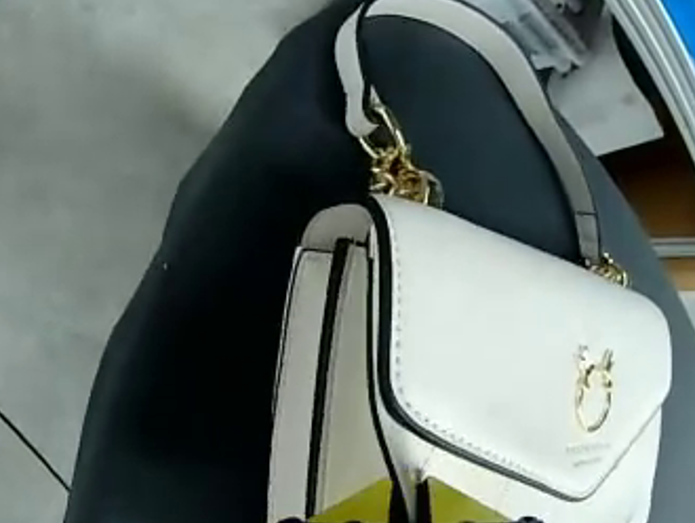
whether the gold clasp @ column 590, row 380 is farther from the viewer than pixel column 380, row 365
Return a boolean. true
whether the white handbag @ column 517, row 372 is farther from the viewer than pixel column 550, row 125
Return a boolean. false
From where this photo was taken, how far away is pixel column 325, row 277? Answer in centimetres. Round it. 12 centimetres
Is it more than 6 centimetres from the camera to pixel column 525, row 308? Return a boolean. true
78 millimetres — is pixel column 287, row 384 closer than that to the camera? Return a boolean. false
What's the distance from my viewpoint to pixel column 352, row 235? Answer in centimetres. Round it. 12 centimetres
